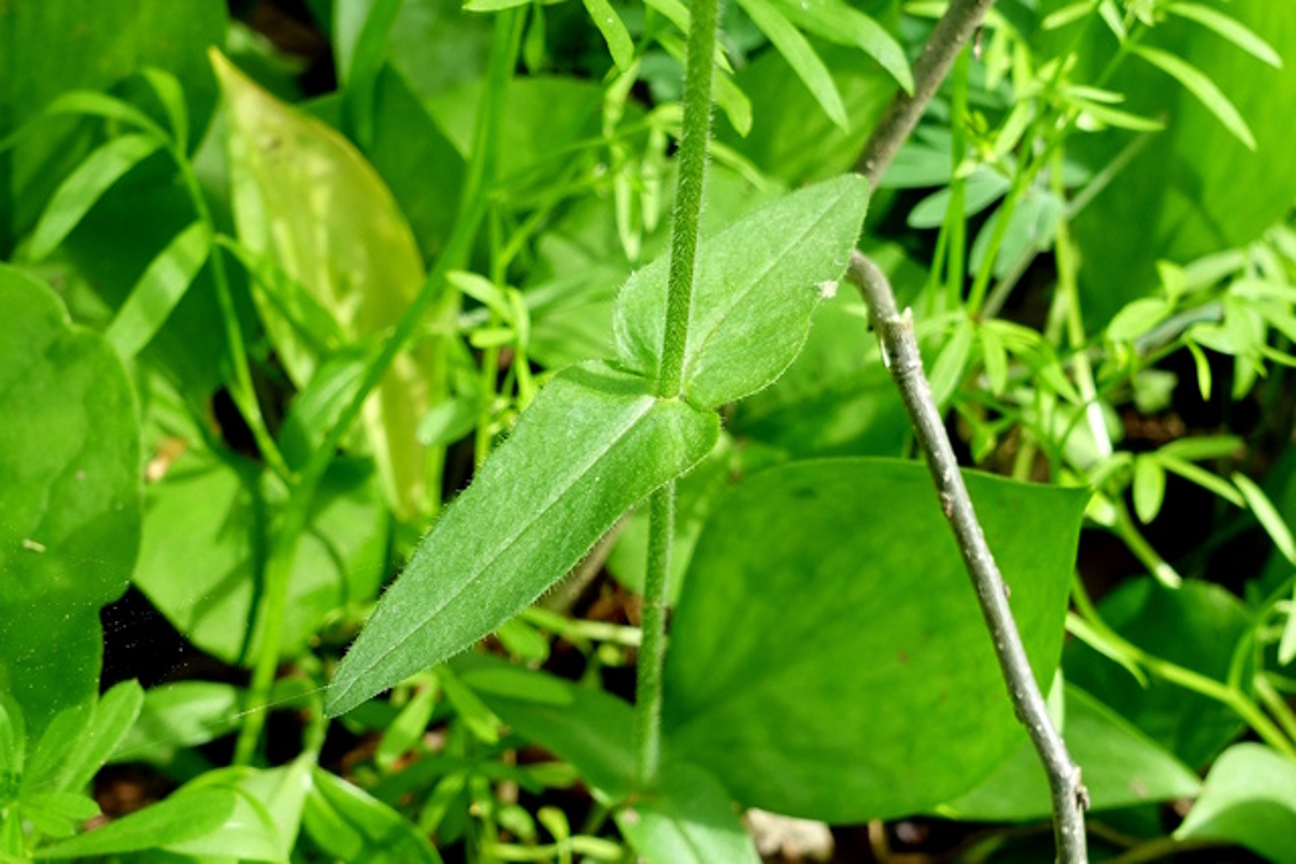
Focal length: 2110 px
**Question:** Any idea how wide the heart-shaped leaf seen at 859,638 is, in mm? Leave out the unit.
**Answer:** 45

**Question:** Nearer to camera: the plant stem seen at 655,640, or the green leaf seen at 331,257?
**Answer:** plant stem

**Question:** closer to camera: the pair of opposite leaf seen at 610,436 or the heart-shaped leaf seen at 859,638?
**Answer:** pair of opposite leaf

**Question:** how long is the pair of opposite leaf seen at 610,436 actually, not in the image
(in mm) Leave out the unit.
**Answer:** 75

